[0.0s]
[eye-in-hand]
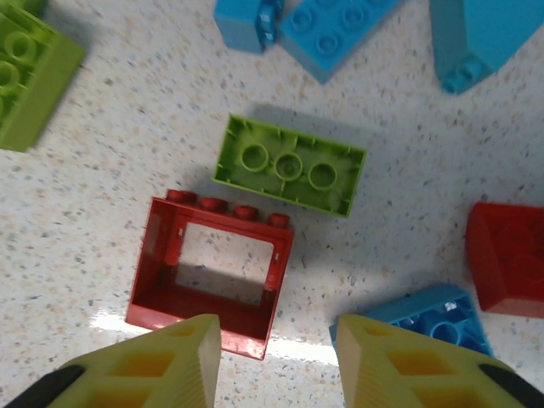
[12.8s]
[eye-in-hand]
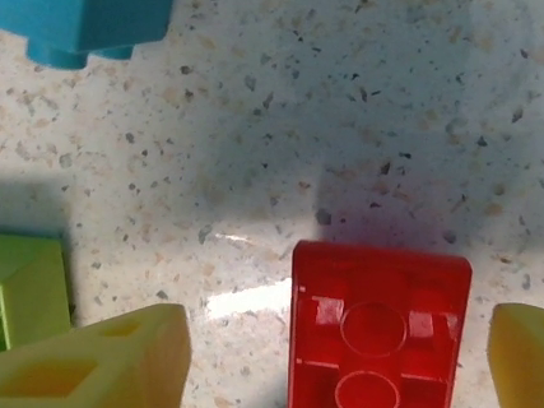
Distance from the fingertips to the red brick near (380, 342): 0.009 m.
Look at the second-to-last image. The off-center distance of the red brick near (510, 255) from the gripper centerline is 0.101 m right.
